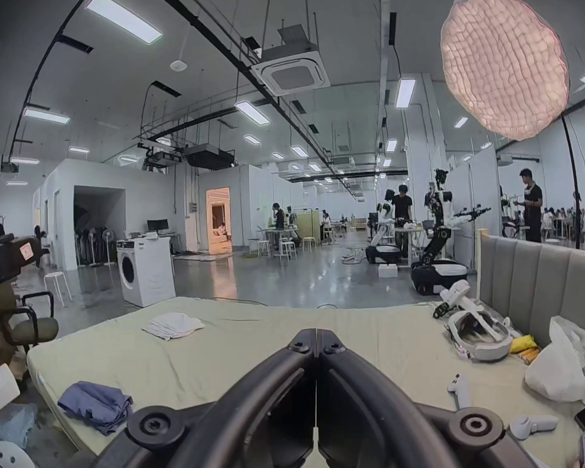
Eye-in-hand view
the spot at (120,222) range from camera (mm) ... 6268
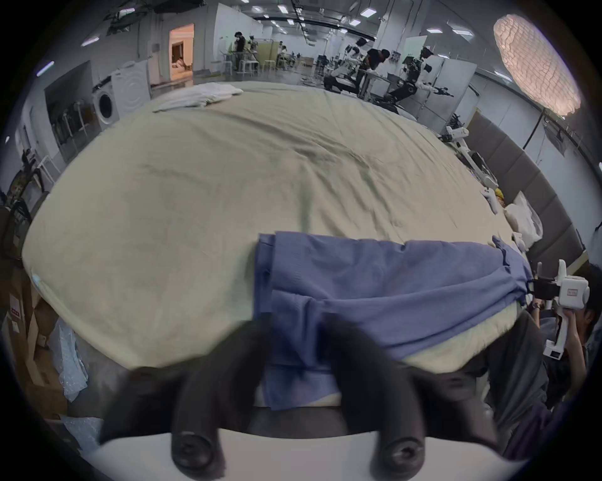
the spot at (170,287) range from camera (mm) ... 126
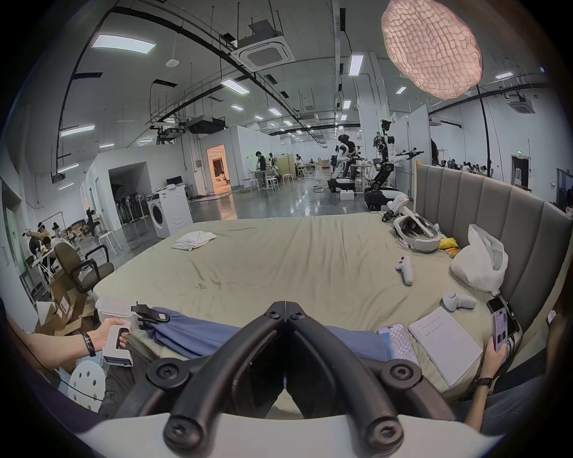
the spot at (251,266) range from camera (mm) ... 696
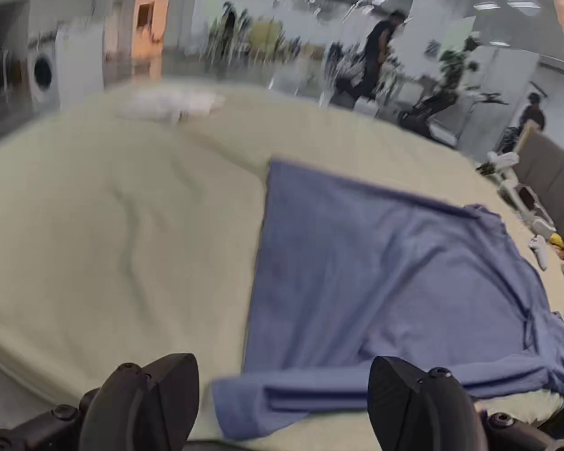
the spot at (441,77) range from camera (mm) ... 2198
